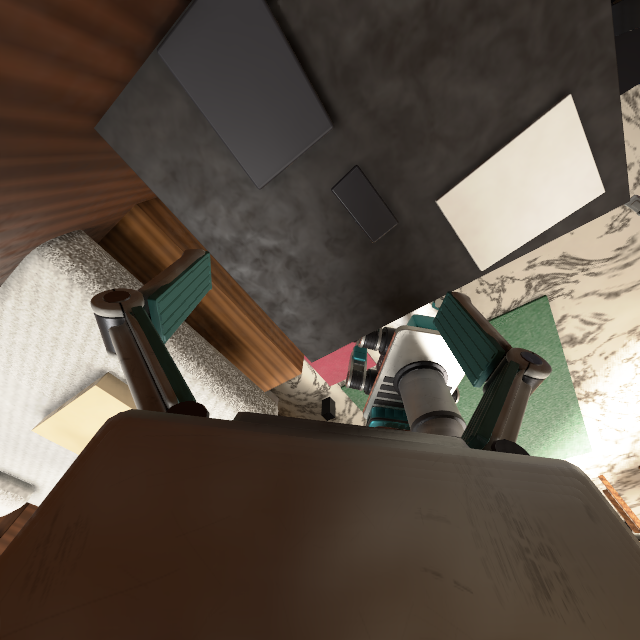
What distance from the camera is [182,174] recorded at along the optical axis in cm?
48.8

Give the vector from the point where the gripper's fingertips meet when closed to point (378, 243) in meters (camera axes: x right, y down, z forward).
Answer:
(0.110, -0.132, 0.370)

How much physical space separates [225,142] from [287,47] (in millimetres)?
154

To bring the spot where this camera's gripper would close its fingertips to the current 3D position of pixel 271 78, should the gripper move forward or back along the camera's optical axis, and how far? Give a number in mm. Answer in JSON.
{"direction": "forward", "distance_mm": 224}

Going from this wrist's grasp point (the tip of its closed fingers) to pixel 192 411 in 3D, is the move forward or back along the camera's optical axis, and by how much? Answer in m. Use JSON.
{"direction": "back", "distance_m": 0.115}

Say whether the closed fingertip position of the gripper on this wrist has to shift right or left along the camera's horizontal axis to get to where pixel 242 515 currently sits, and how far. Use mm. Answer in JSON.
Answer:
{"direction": "left", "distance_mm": 17}

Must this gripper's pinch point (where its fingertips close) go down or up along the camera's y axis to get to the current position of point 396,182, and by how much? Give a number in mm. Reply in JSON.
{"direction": "up", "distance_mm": 223}

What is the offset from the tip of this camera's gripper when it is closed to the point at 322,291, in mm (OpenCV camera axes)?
(0, -43, 433)

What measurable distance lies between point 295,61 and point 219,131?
0.15 meters

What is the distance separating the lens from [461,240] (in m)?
0.52

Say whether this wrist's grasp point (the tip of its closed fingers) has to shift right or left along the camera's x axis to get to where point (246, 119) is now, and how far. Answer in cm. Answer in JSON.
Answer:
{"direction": "left", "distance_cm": 11.9}

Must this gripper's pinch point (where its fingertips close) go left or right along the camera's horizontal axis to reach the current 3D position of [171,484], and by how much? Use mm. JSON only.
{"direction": "left", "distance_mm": 28}

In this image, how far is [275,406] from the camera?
1158 millimetres

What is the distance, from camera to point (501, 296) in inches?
56.27

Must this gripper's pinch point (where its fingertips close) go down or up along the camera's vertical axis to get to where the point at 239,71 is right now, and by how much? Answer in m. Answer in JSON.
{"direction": "up", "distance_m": 0.337}

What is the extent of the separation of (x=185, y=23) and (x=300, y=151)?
209 millimetres

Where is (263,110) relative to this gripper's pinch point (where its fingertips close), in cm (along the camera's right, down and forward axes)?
(-9.2, -29.9, 24.5)

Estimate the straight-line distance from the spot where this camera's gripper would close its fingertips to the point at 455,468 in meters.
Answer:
0.13

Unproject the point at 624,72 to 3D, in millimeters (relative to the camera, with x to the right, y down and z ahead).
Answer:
(990, -805, 888)

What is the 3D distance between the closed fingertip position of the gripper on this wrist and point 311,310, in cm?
46.2
